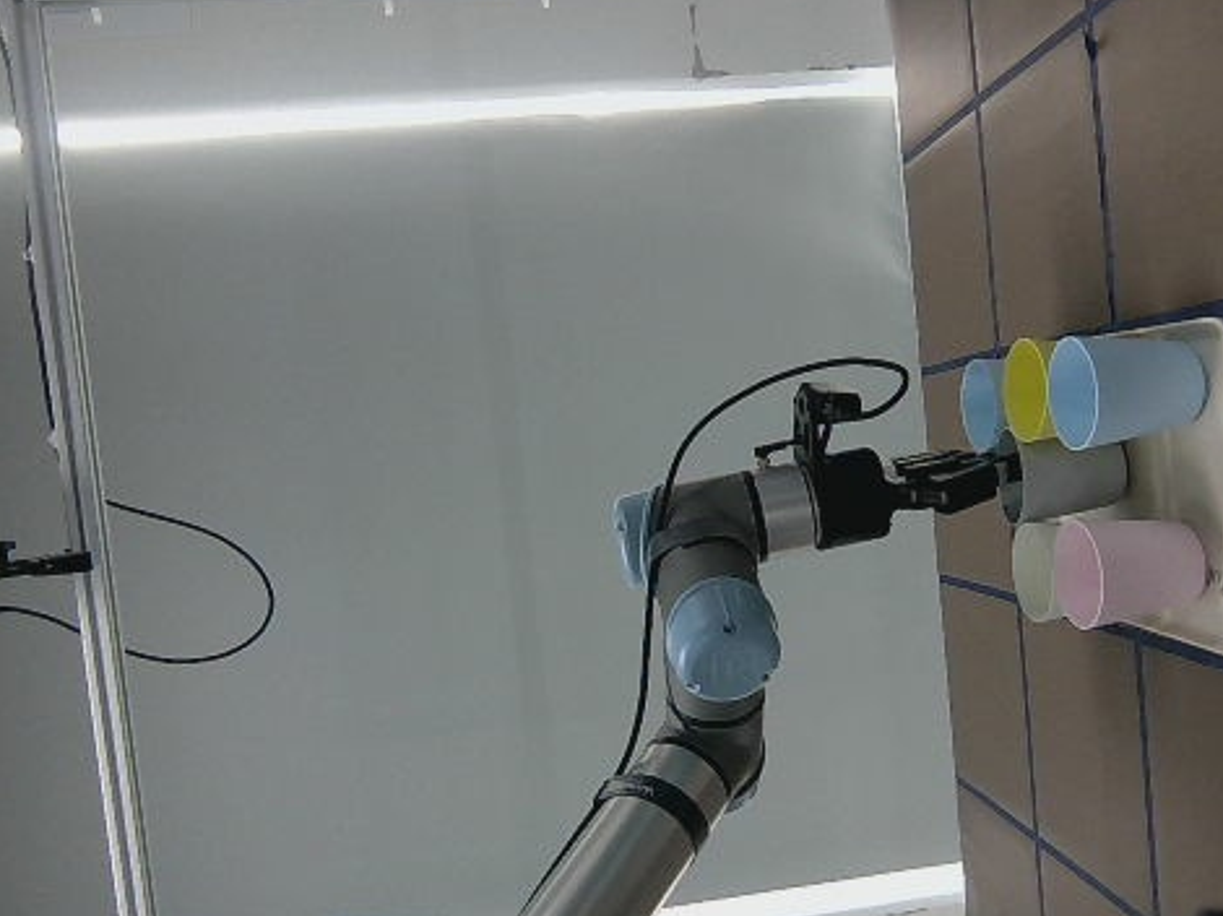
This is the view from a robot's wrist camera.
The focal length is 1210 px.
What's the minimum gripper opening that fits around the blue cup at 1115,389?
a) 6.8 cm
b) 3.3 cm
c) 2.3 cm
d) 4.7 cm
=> a
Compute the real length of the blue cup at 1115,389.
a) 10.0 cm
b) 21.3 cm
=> a
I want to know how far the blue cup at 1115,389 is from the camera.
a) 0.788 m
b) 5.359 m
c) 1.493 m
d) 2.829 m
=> a
